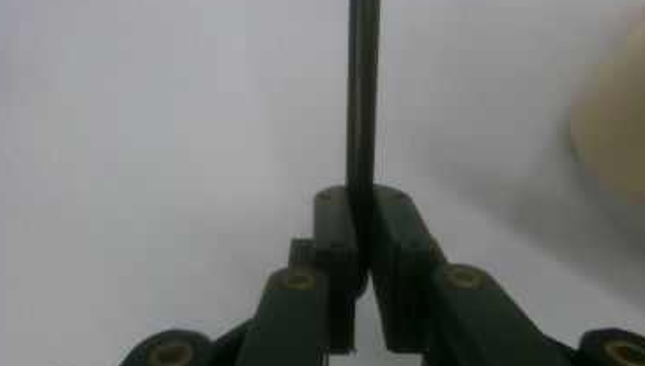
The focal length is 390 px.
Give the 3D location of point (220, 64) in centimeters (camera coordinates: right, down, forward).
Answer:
(-4.4, -5.0, 16.5)

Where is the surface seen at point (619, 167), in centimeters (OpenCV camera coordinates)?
(9.1, -0.5, 11.7)

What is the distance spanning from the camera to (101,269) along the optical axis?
154mm

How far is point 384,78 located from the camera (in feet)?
0.506

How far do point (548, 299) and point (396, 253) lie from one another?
0.306ft

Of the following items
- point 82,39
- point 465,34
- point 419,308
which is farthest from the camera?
point 82,39

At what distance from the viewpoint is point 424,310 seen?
7.0cm

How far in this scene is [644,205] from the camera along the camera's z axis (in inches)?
5.23

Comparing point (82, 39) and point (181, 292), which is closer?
point (181, 292)

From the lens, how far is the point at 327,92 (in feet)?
0.511

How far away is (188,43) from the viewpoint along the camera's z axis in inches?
6.64

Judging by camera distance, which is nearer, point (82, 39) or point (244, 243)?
point (244, 243)

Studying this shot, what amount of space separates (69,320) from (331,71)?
14.5 cm

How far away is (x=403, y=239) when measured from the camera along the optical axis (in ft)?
0.233

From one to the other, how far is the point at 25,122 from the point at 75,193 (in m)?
0.044

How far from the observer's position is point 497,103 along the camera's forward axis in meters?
0.146

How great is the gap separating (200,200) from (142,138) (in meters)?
0.039

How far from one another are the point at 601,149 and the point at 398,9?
9.2cm

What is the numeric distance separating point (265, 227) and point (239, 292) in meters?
0.027

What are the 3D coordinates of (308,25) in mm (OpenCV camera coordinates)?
(-6, -66, 163)

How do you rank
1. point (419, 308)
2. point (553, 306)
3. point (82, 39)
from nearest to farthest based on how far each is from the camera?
point (419, 308)
point (553, 306)
point (82, 39)

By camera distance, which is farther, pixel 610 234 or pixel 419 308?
pixel 610 234

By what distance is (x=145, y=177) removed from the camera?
0.159 meters
